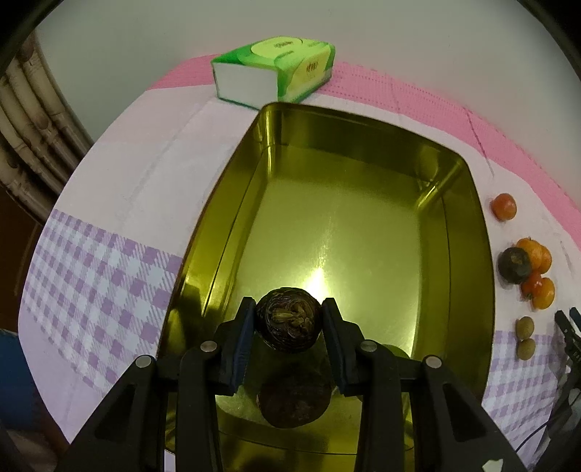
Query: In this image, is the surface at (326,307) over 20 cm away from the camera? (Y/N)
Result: N
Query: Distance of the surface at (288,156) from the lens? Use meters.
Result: 0.184 m
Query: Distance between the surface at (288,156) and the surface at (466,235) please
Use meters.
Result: 0.162 m
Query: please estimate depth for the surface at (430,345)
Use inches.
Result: 5.0 in
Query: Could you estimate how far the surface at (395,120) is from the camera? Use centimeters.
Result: 22.3 cm
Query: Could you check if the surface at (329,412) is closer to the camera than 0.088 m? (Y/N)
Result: N
